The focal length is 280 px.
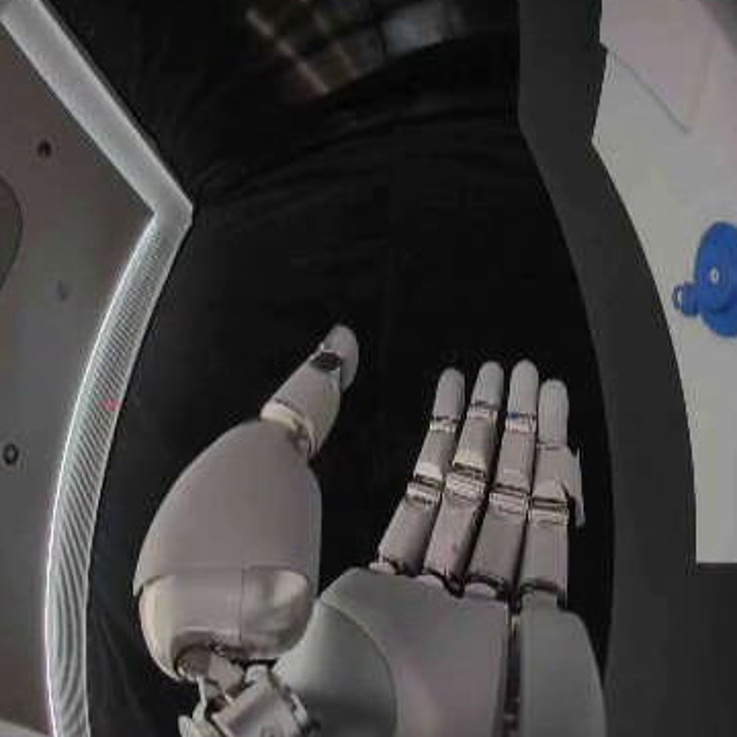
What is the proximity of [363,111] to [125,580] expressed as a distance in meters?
1.963

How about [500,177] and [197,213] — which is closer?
[500,177]

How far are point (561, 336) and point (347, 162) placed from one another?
3.254ft

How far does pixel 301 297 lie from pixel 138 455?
2.908ft

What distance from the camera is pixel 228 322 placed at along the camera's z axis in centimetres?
96.7

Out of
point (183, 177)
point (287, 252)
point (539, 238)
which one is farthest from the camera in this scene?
point (183, 177)

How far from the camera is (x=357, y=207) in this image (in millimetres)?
964

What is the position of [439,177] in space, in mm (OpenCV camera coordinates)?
(251, -552, 907)

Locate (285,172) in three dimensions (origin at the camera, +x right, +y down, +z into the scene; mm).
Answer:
(-396, -780, 1231)

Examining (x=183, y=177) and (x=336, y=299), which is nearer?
(x=336, y=299)

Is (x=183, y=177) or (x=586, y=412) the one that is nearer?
(x=586, y=412)

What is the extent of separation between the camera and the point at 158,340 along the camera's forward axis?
43.86 inches

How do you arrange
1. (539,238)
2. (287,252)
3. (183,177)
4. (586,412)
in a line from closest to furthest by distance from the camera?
1. (586,412)
2. (539,238)
3. (287,252)
4. (183,177)

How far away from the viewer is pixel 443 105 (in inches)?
40.70

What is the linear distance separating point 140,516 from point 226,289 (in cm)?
81.5

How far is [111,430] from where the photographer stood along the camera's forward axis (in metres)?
1.012

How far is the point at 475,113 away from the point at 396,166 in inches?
17.85

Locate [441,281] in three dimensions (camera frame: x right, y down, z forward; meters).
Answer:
(0.200, -0.195, 0.749)

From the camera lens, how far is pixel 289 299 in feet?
2.946

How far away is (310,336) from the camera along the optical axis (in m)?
0.817

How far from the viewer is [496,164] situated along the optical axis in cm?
85.9

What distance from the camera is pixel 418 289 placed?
0.760 metres

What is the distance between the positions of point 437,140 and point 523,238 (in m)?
0.539
